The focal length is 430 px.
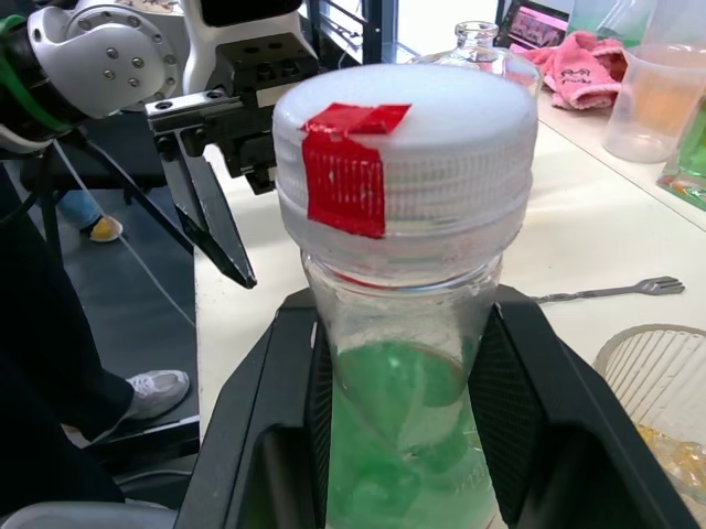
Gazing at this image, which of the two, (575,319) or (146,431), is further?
(146,431)

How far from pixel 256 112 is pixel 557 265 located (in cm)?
24.4

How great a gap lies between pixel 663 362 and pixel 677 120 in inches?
13.46

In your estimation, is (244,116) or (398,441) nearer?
(398,441)

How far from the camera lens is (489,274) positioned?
68 mm

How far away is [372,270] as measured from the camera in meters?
0.062

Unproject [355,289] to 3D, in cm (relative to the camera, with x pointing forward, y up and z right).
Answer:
(6.6, -0.5, 0.0)

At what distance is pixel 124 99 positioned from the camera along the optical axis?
9.31 inches

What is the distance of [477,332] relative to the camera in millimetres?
75

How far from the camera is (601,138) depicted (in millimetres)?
466

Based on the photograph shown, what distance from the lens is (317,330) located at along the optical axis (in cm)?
7.4

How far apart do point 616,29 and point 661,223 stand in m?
0.330

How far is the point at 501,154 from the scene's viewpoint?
0.057 meters

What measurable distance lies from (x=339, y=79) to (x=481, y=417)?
0.065 m

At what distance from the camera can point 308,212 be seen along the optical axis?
0.203 feet

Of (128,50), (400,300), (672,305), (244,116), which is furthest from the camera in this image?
(672,305)

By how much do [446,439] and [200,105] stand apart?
14.3 cm

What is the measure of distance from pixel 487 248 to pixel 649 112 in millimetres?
446

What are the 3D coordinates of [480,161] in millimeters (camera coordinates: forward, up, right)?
(56, 13, 16)

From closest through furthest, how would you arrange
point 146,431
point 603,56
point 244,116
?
point 244,116
point 603,56
point 146,431

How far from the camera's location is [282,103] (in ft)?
0.216

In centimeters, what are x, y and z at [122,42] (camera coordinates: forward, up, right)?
(21.5, 10.8, -11.5)

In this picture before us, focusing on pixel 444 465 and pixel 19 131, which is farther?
pixel 19 131
